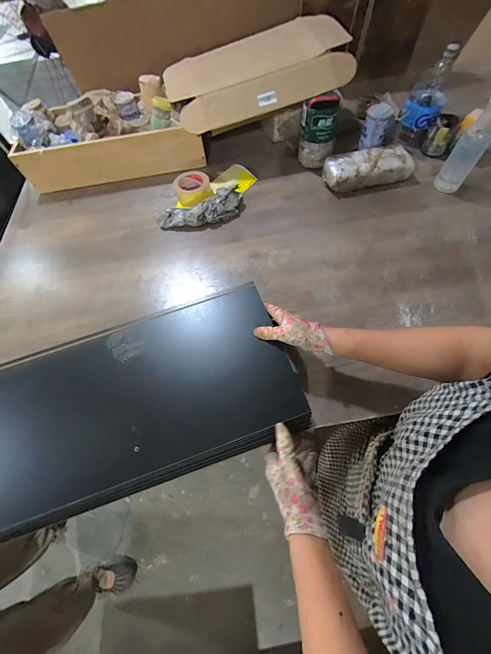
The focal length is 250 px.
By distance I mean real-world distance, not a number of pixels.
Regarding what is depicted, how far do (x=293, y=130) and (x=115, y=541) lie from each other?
180.1 centimetres

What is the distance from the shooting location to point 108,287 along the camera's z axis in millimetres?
656

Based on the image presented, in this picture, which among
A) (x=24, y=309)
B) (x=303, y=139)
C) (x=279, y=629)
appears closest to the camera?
(x=24, y=309)

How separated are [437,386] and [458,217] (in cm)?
62.9

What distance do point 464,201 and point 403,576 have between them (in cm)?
91.5

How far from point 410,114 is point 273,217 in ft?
1.891

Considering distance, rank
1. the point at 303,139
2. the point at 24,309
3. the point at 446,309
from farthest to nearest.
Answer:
the point at 303,139
the point at 24,309
the point at 446,309

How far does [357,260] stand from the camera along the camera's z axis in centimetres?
64.9

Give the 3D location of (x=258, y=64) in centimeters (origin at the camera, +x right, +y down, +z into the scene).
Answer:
(4.2, -87.1, 83.7)

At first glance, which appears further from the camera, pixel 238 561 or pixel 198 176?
pixel 238 561

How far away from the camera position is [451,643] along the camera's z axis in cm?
15.8

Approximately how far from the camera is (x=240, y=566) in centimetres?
106.3

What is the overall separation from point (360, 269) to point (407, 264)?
114mm

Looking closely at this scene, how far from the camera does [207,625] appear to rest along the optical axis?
3.560 ft

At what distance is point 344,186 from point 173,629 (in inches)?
71.81

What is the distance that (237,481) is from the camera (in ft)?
3.956

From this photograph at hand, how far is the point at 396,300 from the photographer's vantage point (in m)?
0.582

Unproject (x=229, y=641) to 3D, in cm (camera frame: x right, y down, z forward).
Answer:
(-6.6, 133.5, 107.3)

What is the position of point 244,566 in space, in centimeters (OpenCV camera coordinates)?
(-0.2, 100.4, 106.1)

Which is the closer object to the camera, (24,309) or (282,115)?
(24,309)

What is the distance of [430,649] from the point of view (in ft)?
0.558

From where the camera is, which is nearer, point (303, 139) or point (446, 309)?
point (446, 309)

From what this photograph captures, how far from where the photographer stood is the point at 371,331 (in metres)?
0.413
